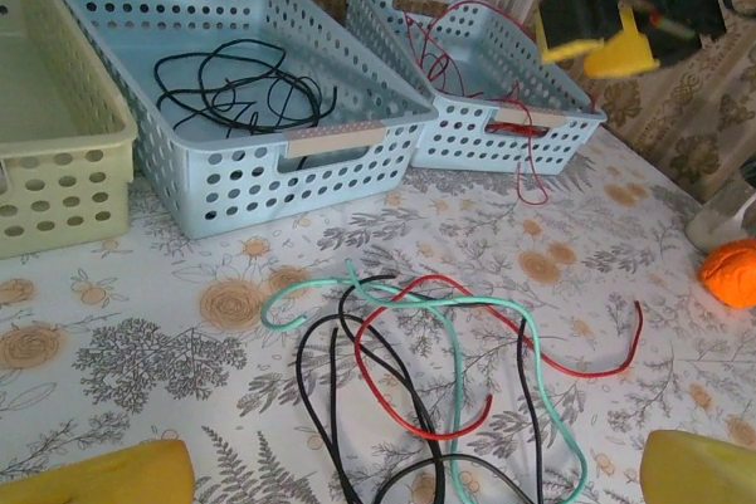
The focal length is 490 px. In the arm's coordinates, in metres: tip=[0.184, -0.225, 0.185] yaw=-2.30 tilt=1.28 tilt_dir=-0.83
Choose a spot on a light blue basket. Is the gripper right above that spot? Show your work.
Light blue basket: at (219, 185)
Spot straight below the gripper: below the picture
Offset right in the picture ≈ -0.090 m
Offset up in the picture ≈ 0.218 m
Picture right, in the arm's axes = (cos(yaw), sin(yaw)) = (cos(-2.30), sin(-2.30)) = (-0.666, -0.746)
Picture up, in the arm's axes = (-sin(yaw), cos(yaw)) = (0.746, -0.666)
Move = offset right · picture right + offset up · picture up = -0.090 · (-0.666, -0.746) + 0.218 · (0.746, -0.666) = (0.223, -0.078) m
New position = tip + move = (0.184, -0.225) + (0.223, -0.078) = (0.407, -0.303) m
Distance to move = √(0.223² + (-0.078)²) = 0.236 m
Lined up (within 0.02 m)? 0.236 ≥ 0.02, so no
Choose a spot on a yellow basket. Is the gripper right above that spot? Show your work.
Yellow basket: at (43, 153)
Spot straight below the gripper: below the picture
Offset right in the picture ≈ -0.163 m
Offset up in the picture ≈ 0.170 m
Picture right, in the arm's axes = (cos(yaw), sin(yaw)) = (cos(-2.30), sin(-2.30)) = (-0.666, -0.746)
Picture up, in the arm's axes = (-sin(yaw), cos(yaw)) = (0.746, -0.666)
Move = offset right · picture right + offset up · picture up = -0.163 · (-0.666, -0.746) + 0.170 · (0.746, -0.666) = (0.235, 0.008) m
New position = tip + move = (0.184, -0.225) + (0.235, 0.008) = (0.419, -0.217) m
Distance to move = √(0.235² + 0.008²) = 0.235 m
Lined up (within 0.02 m)? 0.235 ≥ 0.02, so no
